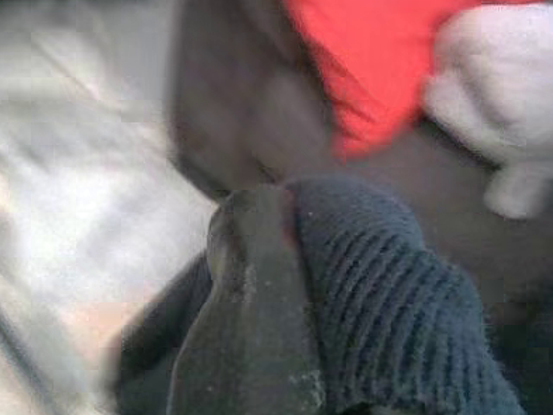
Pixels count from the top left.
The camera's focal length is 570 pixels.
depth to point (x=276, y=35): 0.768 m
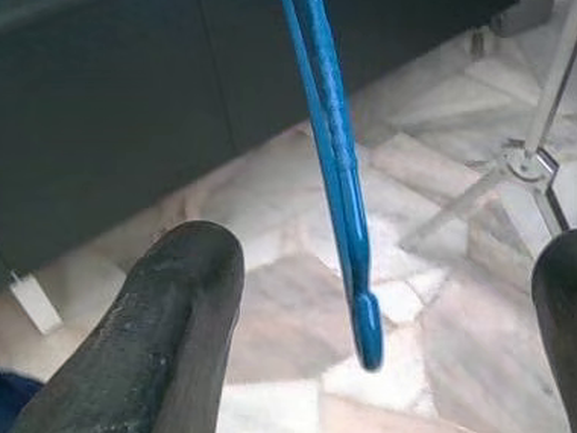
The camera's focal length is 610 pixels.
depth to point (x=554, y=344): 0.093 m
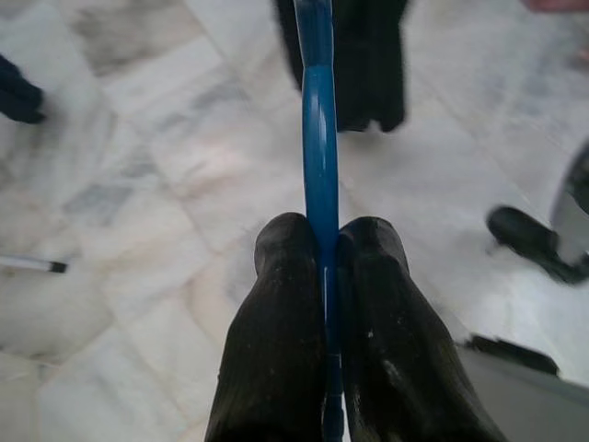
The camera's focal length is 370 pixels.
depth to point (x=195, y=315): 0.763 m
